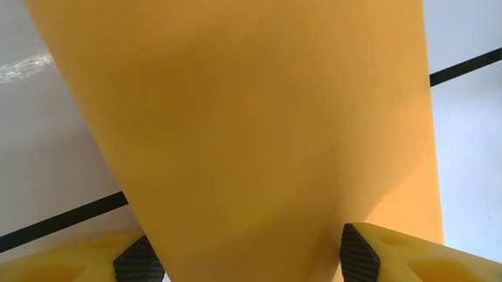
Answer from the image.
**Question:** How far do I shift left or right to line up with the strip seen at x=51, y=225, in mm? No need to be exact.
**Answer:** left: 46

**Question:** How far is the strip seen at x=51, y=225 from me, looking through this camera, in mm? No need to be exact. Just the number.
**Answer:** 80

